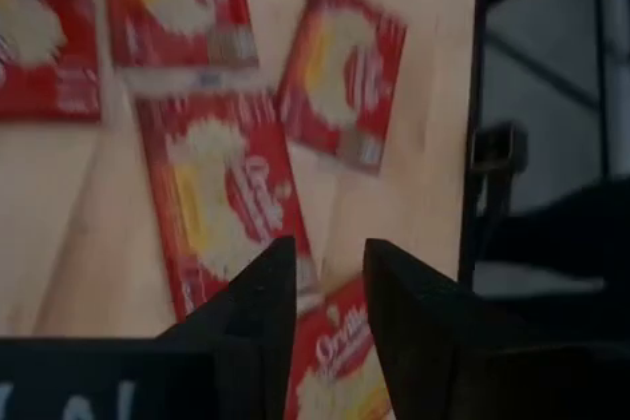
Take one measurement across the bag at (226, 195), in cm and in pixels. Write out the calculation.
Physical size ≈ 10.2 cm
Edges: (156, 210), (293, 182)
Size in pixels = √((293 - 156)² + (210 - 182)²) = 140 px
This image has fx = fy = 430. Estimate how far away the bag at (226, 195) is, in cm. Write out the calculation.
Depth = focal length · physical size / size in pixels = 430 · 10.2 / 140 = 31.3 cm
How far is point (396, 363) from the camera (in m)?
0.082
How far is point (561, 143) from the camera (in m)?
2.083
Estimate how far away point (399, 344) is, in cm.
8.1
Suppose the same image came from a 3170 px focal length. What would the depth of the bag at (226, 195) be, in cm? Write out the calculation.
Depth = focal length · physical size / size in pixels = 3170 · 10.2 / 140 = 231.0 cm
